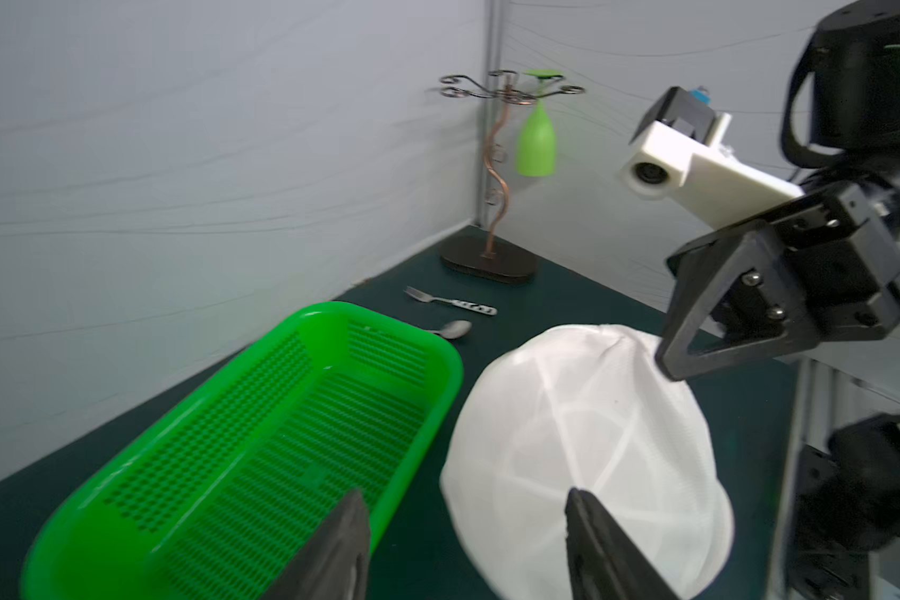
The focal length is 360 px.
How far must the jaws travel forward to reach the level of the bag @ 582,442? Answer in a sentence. In the gripper's forward direction, the gap from the tips to the bag @ 582,442 measures 0.062 meters.
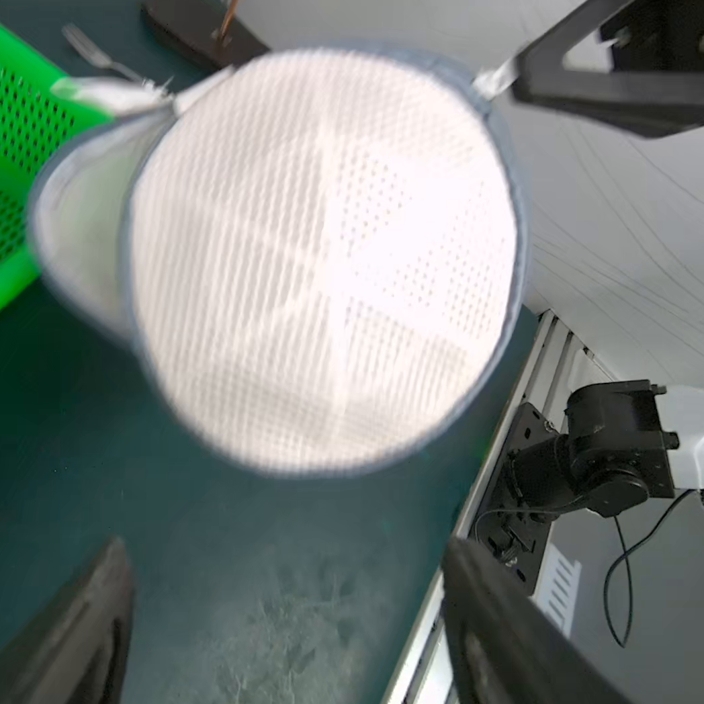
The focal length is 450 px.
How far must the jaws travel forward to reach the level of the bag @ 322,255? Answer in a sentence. In the gripper's forward direction, the gap from the tips to the bag @ 322,255 measures 0.072 meters.
